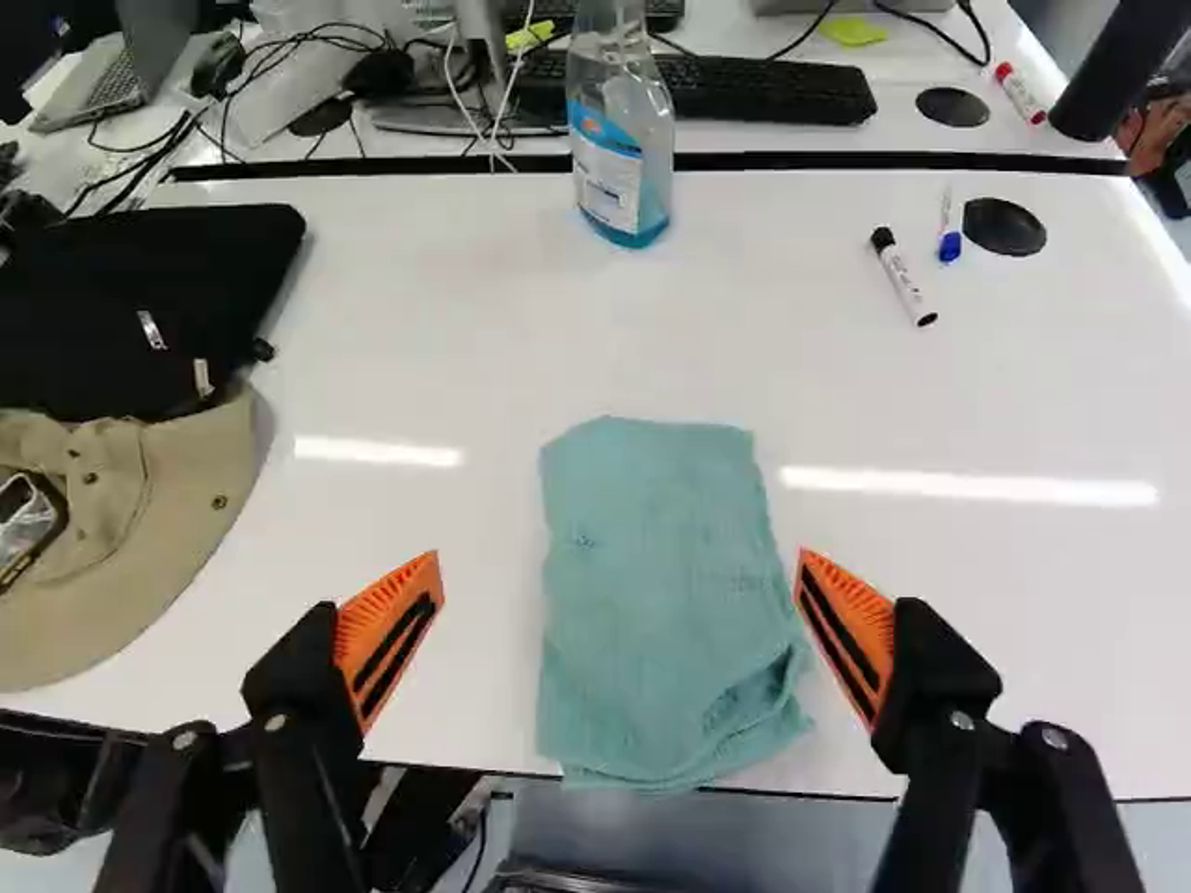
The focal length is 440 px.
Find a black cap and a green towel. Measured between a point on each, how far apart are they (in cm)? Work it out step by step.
Black cap: pixel (884, 240), depth ≈ 43.9 cm
Green towel: pixel (663, 596), depth ≈ 28.3 cm
Offset in the image plane ≈ 39.0 cm
Depth offset = 43.9 - 28.3 = 15.6 cm
Straight-line distance = √(offset in the image plane² + depth offset²) = √(39.0² + 15.6²) = 42.0 cm
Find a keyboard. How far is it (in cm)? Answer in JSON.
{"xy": [763, 88], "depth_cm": 52.7}
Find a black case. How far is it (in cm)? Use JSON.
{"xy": [151, 296], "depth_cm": 39.2}
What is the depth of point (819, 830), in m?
0.804
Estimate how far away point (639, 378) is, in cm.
39.3
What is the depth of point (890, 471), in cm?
34.6
